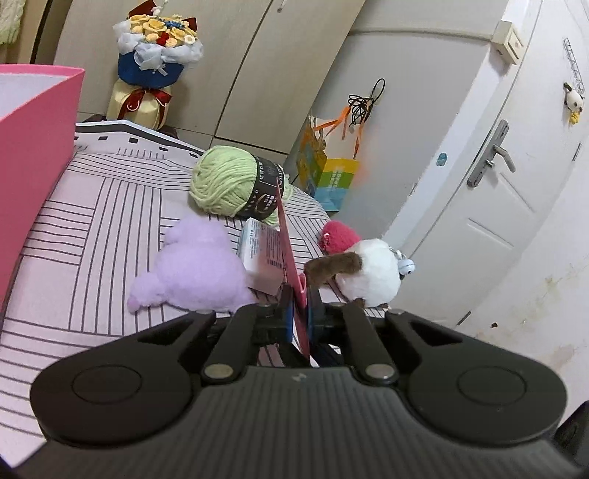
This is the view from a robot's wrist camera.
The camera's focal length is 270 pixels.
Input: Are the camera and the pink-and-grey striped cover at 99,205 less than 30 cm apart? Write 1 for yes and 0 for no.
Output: 1
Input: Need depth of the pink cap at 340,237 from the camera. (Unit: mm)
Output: 349
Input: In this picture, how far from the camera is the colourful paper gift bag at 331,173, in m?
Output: 0.753
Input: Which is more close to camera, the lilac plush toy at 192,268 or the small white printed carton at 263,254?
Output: lilac plush toy
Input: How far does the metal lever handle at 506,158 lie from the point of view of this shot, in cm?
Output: 58.3
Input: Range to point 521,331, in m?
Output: 0.974
